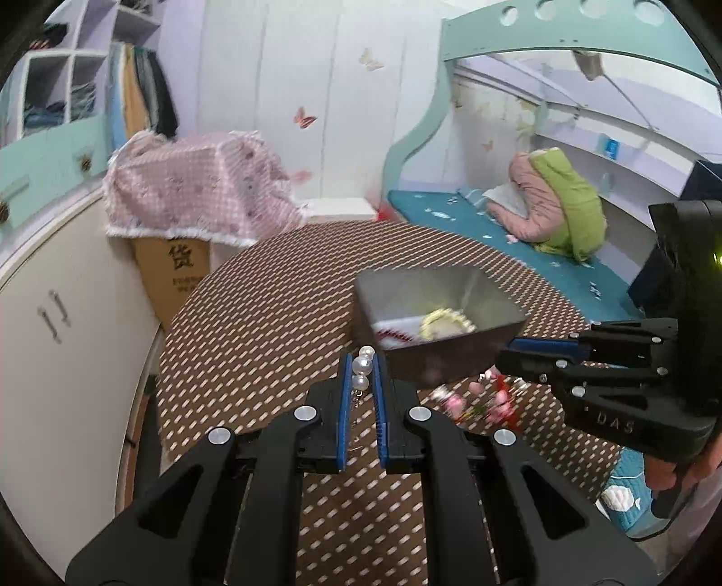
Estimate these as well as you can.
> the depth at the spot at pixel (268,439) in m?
0.065
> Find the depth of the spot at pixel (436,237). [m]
0.503
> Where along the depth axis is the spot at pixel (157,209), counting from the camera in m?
0.743
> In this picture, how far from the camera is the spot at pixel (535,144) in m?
1.582
